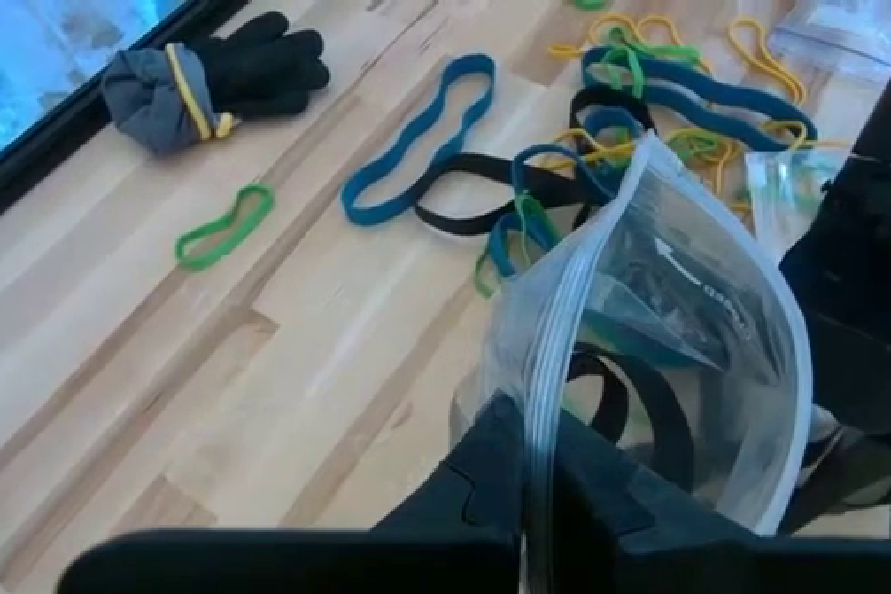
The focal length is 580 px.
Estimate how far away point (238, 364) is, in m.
0.33
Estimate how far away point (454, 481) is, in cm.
7.0
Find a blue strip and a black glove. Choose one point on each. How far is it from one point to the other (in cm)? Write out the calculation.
Blue strip: pixel (473, 64), depth ≈ 41.7 cm
Black glove: pixel (264, 70), depth ≈ 39.4 cm
Difference in the image plane ≈ 14.6 cm
Depth difference = 41.7 - 39.4 = 2.3 cm
Straight-line distance = √(difference in the image plane² + depth difference²) = √(14.6² + 2.3²) = 14.8 cm
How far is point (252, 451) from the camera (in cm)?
30.3
